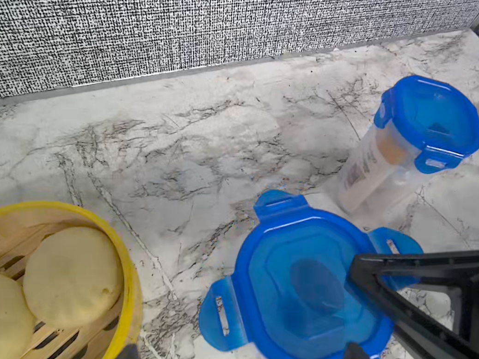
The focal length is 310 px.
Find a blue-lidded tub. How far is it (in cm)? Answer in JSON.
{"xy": [288, 305], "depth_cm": 15.9}
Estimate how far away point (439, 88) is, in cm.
28.4
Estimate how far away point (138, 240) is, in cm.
31.8
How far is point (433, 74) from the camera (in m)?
0.527
